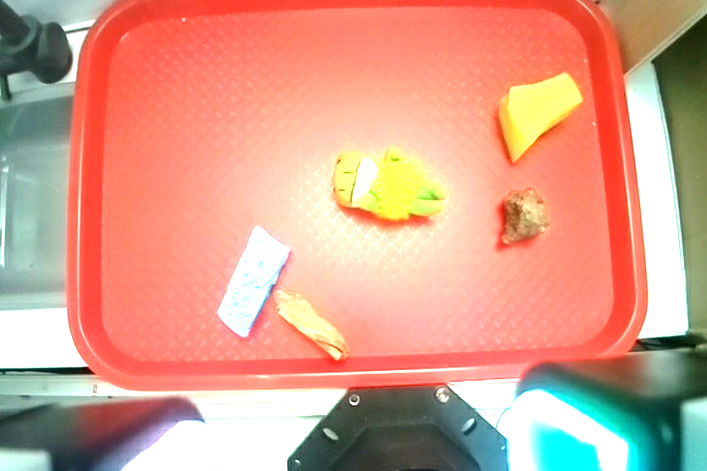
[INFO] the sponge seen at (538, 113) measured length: 6.2 centimetres
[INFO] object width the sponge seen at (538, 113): 3.8 centimetres
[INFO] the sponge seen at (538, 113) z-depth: 26.7 centimetres
